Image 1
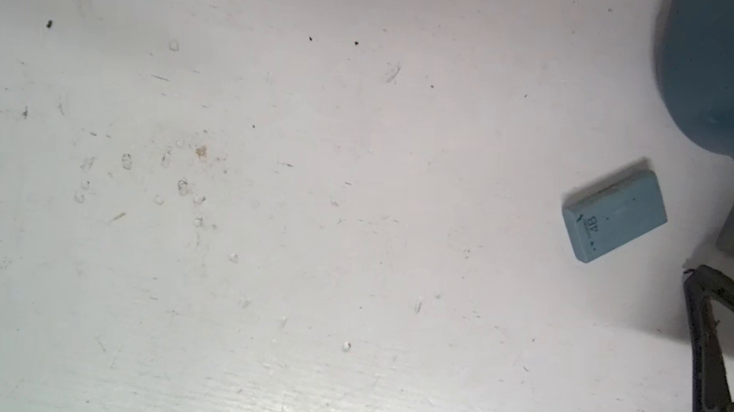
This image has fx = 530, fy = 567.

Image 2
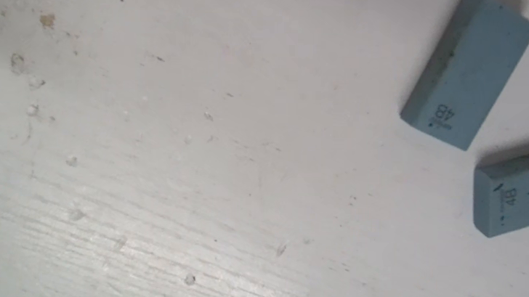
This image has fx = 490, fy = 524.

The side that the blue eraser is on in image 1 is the right.
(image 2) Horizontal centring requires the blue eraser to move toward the left.
